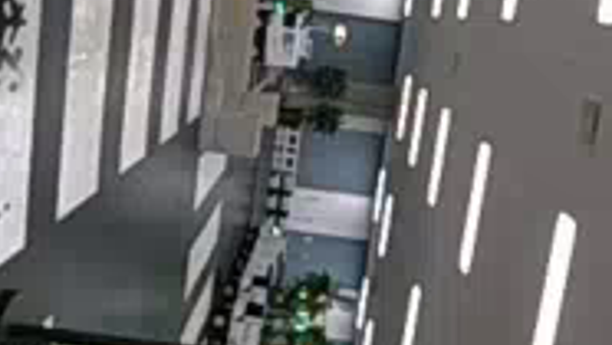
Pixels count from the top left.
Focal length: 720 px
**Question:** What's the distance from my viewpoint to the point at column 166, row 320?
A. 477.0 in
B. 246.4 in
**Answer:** B

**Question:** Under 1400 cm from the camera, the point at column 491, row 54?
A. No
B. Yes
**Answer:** B

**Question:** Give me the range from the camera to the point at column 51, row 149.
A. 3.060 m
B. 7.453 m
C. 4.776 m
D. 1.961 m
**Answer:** A

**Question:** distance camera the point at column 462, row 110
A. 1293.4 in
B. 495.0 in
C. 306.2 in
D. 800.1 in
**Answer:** C

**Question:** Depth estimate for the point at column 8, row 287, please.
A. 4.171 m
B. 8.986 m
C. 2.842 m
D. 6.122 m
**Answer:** C

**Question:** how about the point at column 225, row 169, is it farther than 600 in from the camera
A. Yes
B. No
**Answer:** B

